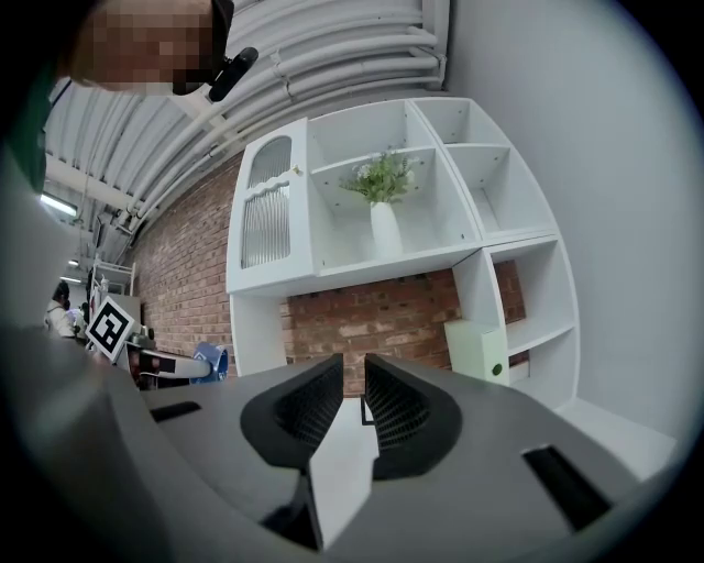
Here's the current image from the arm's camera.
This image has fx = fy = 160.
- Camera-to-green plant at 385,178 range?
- About 412 mm from the camera.
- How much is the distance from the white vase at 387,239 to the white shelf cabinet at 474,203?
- I'd say 251 mm.
